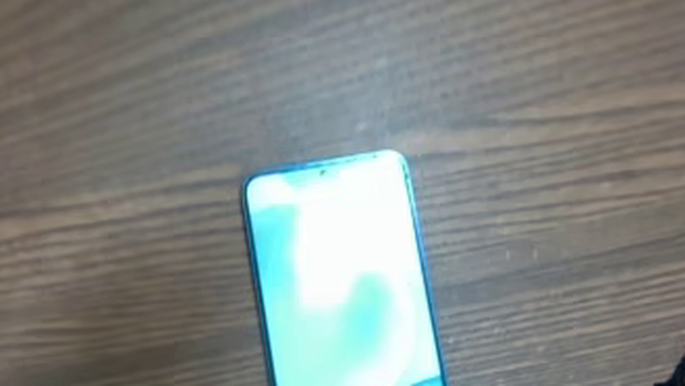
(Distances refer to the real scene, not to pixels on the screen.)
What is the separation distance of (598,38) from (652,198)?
0.082 metres

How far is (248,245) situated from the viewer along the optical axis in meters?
0.307

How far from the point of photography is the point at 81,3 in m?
0.309

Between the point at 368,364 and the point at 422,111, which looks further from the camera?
the point at 422,111

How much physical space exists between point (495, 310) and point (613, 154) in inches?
3.75

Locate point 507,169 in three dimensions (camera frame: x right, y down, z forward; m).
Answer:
(0.078, -0.012, 0.324)

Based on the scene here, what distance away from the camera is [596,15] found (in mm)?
336

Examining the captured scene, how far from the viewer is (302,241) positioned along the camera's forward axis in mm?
303

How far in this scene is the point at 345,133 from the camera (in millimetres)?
317

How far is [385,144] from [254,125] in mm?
62

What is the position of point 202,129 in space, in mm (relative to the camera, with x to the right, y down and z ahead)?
(-65, -30, 310)

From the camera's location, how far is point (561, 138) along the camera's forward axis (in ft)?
1.078

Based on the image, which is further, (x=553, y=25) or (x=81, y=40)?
(x=553, y=25)

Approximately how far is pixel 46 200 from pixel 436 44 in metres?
0.196

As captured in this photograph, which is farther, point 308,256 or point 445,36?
point 445,36

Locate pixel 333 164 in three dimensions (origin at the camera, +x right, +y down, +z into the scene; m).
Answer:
(-0.005, -0.013, 0.307)

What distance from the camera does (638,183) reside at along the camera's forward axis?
1.085 feet

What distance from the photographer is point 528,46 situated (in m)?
0.331

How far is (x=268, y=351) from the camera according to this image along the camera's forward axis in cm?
29.9

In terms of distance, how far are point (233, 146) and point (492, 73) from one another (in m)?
0.130

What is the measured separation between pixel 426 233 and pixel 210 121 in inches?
4.44
